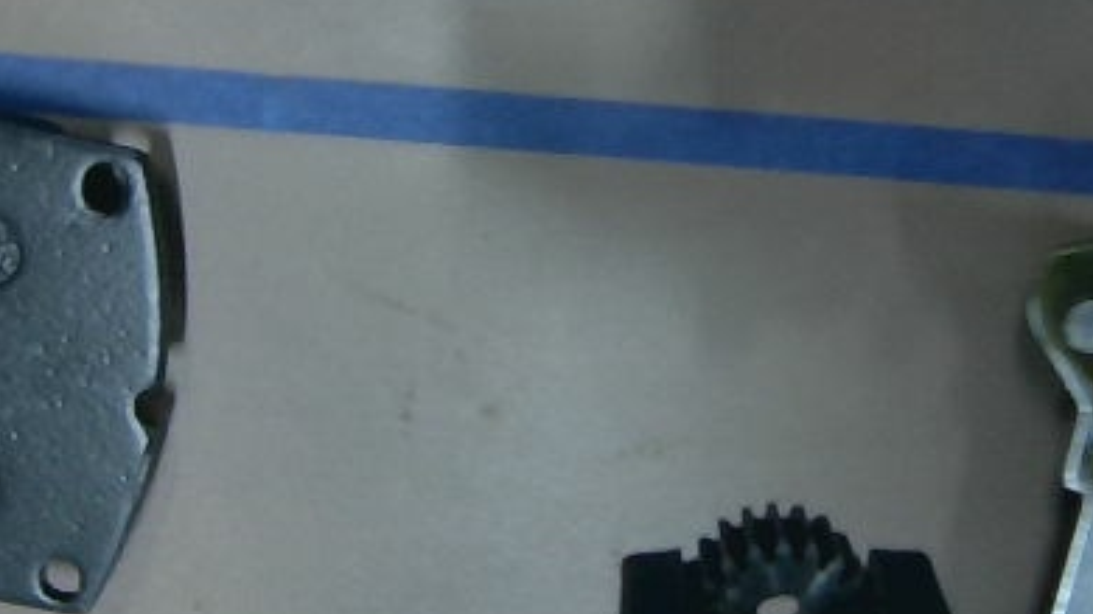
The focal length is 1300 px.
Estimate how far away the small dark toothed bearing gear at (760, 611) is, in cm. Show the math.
Actual size ≈ 1.7 cm
Edges: (704, 611), (850, 611)
Apparent size = 850 - 704 = 146 px
Depth = focal length × actual size / apparent size = 1300 × 1.7 / 146 = 15.1 cm
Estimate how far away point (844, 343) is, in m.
0.222
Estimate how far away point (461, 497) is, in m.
0.230
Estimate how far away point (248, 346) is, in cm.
22.1
